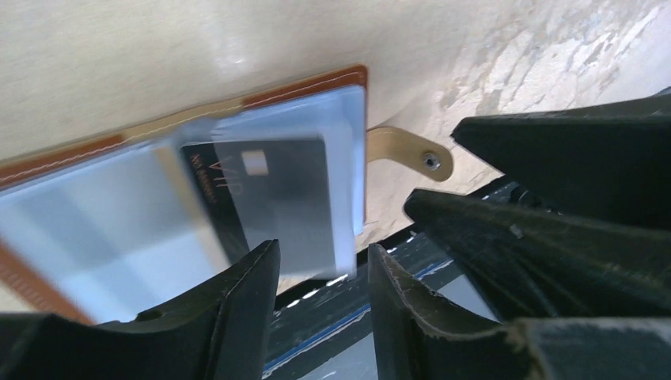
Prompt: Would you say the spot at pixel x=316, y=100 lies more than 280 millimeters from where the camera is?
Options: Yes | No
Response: No

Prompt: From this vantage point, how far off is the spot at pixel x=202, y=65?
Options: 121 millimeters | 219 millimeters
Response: 121 millimeters

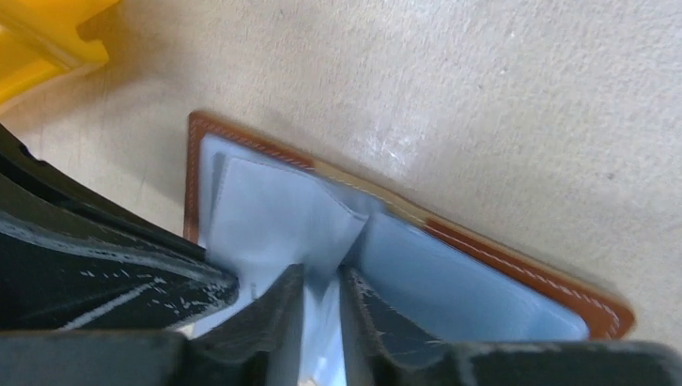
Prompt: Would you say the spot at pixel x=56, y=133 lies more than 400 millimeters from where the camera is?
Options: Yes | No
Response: No

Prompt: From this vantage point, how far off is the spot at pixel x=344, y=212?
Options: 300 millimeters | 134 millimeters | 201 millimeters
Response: 134 millimeters

